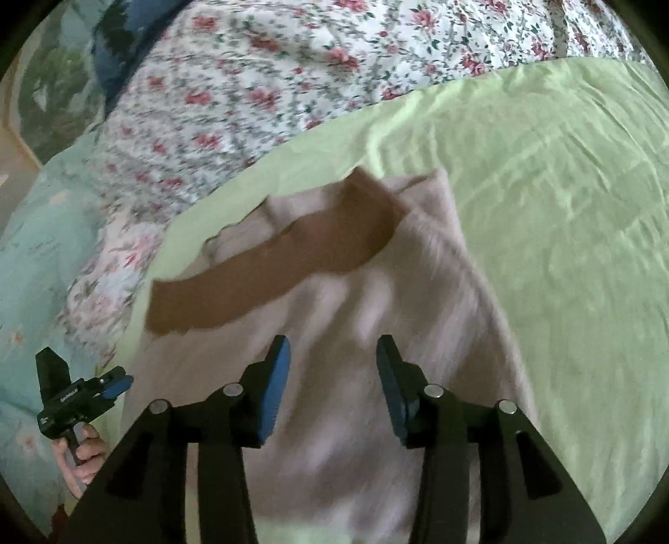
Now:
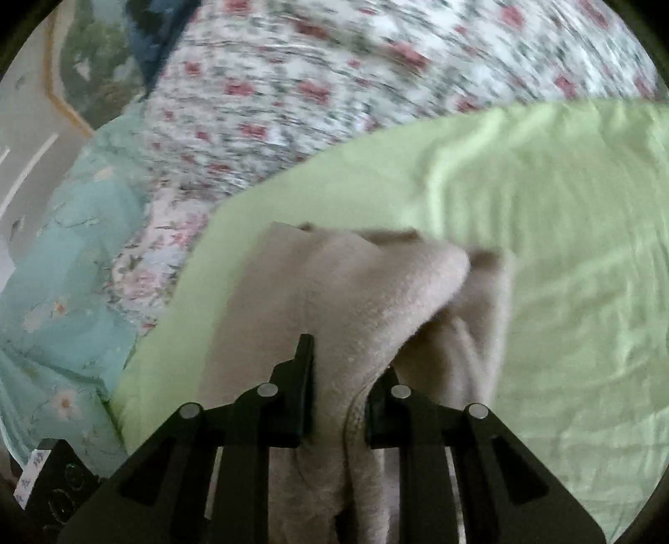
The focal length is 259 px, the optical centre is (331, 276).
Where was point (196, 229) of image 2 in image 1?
[149, 250]
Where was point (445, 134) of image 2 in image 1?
[376, 115]
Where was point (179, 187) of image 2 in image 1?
[131, 211]
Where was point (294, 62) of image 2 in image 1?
[248, 72]
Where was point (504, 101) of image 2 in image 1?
[421, 86]
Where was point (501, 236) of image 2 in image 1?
[433, 164]
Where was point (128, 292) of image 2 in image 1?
[84, 320]
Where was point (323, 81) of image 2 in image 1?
[271, 88]
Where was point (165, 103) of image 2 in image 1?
[125, 119]
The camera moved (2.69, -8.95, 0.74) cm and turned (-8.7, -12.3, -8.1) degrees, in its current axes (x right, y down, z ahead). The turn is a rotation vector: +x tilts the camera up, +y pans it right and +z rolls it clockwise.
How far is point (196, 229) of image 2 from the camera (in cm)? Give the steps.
Match in image 1: (149, 250)
Lens distortion: too large to triangulate
Depth ≈ 58.7 cm
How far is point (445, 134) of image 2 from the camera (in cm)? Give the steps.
Match in image 1: (376, 115)
Lens distortion: too large to triangulate
Depth ≈ 24.1 cm
